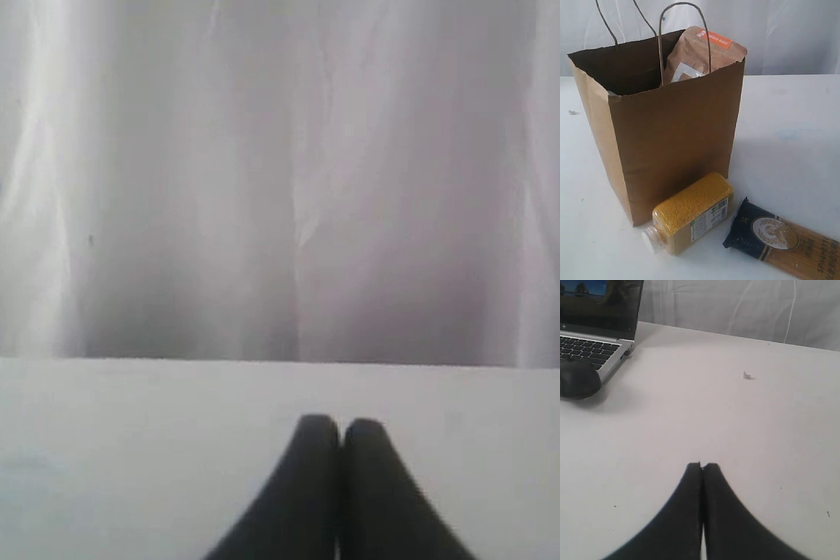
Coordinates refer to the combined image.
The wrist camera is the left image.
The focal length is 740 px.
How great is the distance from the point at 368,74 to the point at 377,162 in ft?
0.27

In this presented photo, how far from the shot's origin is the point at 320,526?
0.08 metres

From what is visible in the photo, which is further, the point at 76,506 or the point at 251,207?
the point at 251,207

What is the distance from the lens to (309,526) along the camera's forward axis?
83mm

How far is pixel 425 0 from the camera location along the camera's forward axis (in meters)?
0.64

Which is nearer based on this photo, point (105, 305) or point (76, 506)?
point (76, 506)

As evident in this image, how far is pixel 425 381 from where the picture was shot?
735mm

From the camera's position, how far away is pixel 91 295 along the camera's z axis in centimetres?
81.4

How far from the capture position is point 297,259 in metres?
0.76

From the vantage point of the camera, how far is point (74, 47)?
2.334 ft

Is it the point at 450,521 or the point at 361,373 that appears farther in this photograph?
the point at 361,373

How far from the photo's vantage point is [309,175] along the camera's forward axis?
724 mm

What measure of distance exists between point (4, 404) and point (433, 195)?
455mm

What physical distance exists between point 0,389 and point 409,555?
0.75 m

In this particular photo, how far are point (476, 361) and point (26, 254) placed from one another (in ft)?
1.59

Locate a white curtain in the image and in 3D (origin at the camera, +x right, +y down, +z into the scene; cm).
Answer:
(312,141), at (3.1, -13.3, 71.1)

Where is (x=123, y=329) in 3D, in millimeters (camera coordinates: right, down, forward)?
(-168, 53, 822)

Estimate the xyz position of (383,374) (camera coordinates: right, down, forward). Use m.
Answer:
(0.105, 0.096, 0.750)
